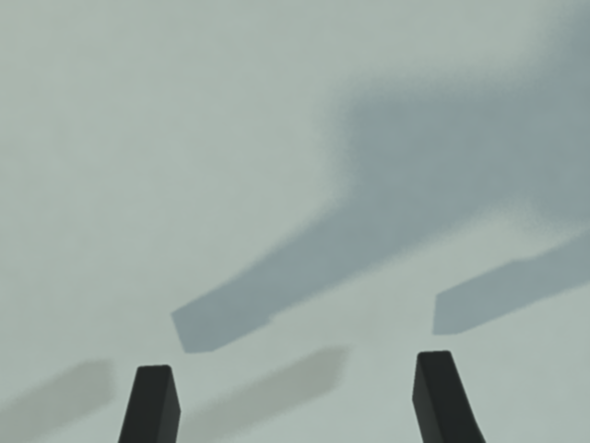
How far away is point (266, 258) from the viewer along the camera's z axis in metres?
0.088

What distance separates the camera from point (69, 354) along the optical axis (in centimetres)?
10.1

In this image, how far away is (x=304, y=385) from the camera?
4.39 inches

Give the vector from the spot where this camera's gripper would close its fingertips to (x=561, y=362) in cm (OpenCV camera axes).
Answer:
(5.3, 0.2, 1.9)

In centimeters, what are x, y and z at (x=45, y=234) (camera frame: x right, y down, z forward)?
(-3.6, 0.2, 8.2)

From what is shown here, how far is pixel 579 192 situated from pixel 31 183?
78mm

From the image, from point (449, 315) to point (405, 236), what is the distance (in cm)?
2.2

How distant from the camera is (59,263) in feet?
0.283

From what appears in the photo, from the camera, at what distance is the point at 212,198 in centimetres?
8.0

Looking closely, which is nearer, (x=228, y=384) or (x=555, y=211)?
(x=555, y=211)

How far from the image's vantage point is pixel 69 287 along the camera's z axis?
0.090 m

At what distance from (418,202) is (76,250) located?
0.169ft

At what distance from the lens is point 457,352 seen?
108 mm

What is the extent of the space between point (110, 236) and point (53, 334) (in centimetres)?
2.6

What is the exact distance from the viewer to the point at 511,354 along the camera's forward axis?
0.358ft

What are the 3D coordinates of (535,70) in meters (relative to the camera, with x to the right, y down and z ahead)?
(0.030, -0.019, 0.070)

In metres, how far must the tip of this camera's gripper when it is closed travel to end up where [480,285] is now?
0.035

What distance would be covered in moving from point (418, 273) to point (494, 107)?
0.031 m

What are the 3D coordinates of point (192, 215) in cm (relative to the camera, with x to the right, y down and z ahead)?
(-1.5, -0.1, 8.2)

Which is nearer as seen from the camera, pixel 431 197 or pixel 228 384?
pixel 431 197

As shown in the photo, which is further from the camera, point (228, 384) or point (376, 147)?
point (228, 384)

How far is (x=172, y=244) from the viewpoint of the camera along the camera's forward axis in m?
0.085

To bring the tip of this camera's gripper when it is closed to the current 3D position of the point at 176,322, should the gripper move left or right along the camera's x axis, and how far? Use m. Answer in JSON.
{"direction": "left", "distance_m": 0.020}
